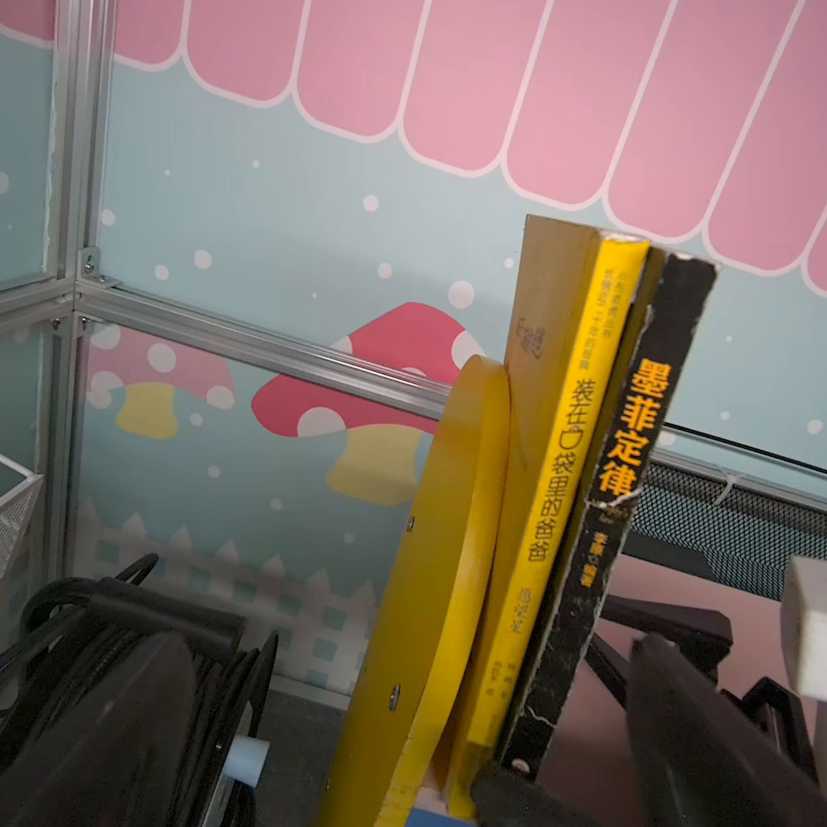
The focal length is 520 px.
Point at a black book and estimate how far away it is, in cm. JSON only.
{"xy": [675, 284], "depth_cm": 13.8}
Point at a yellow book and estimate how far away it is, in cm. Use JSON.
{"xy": [582, 265], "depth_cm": 15.1}
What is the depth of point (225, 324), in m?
0.55
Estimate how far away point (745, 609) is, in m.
0.38
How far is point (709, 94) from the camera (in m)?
0.48
